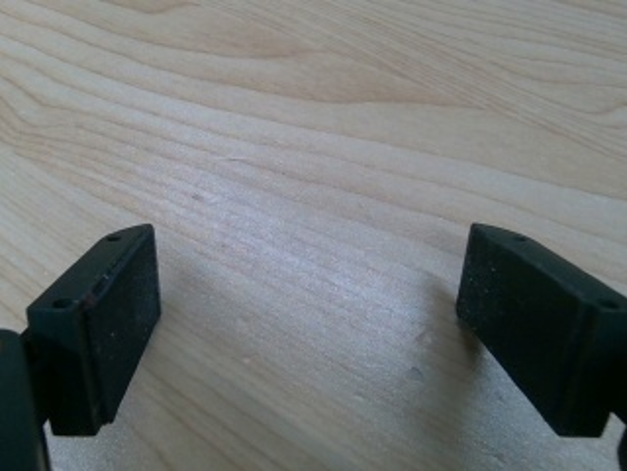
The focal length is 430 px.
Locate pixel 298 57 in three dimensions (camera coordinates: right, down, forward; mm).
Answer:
(-5, -60, 144)

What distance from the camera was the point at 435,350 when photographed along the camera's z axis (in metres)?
0.101

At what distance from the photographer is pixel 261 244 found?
11.1 centimetres

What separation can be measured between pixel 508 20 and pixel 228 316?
14.5 centimetres

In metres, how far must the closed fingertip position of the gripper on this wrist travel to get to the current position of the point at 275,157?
0.032

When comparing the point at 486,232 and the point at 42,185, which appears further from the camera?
the point at 42,185

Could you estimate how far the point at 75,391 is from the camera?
0.059m

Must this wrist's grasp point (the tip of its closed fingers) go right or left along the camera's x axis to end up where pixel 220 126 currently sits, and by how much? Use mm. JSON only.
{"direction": "left", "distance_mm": 27}

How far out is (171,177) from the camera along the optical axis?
118 mm

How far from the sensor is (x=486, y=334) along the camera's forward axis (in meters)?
0.085

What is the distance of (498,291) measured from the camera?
8.2 centimetres

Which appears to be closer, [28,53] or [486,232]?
[486,232]

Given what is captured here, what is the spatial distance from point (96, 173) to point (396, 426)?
0.335 feet

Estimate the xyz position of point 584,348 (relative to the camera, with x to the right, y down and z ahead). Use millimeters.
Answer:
(39, 16, 64)

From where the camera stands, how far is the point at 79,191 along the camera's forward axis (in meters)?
0.114

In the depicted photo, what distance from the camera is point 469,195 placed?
0.402 feet

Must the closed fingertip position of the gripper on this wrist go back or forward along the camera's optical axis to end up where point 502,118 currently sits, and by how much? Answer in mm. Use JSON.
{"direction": "forward", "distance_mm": 24}

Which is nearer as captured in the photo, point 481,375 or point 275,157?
point 481,375

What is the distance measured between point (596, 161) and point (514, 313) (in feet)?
0.261

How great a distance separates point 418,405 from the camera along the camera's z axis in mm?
95

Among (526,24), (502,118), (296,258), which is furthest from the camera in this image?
(526,24)

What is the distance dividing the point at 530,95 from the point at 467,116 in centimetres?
2.4

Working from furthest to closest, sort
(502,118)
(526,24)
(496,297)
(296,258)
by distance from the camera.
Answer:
(526,24) > (502,118) > (296,258) > (496,297)

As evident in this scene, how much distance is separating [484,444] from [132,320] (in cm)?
7.7

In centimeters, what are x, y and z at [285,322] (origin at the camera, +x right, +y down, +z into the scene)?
(-0.7, 2.1, 10.2)

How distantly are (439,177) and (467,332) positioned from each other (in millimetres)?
44

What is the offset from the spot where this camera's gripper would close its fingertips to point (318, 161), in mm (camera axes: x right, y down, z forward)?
(3, -28, 12)
